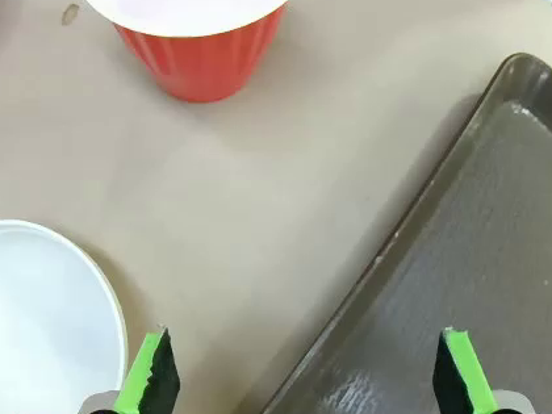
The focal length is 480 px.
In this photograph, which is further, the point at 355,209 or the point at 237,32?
the point at 355,209

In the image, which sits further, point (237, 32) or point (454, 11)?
point (454, 11)

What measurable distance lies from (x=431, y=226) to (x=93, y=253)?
0.188 metres

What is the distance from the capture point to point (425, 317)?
251 millimetres

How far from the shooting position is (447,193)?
26.5 centimetres

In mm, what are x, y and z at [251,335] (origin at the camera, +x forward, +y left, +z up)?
(246, 13, -68)

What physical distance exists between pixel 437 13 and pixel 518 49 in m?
0.064

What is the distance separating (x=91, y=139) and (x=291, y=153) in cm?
11.4

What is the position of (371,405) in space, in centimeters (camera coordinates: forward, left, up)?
(24.1, -5.1, -10.8)

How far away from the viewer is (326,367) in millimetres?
243

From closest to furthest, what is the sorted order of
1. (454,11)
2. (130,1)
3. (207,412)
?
1. (130,1)
2. (207,412)
3. (454,11)

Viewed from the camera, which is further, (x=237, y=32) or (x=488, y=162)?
(x=488, y=162)

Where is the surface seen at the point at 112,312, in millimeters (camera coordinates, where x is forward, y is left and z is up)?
(220, 80, -51)

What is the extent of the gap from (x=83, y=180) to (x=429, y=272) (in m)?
0.200

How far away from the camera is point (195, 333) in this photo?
0.800 feet

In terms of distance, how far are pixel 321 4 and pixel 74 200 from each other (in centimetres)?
19.0

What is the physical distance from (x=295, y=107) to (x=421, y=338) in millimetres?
149

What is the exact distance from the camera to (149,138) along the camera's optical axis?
0.852 feet

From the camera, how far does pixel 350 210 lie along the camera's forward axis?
0.262 metres

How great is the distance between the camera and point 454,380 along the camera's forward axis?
10.9 centimetres

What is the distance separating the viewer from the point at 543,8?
11.84 inches

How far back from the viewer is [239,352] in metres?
0.244

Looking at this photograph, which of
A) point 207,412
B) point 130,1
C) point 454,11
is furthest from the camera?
point 454,11
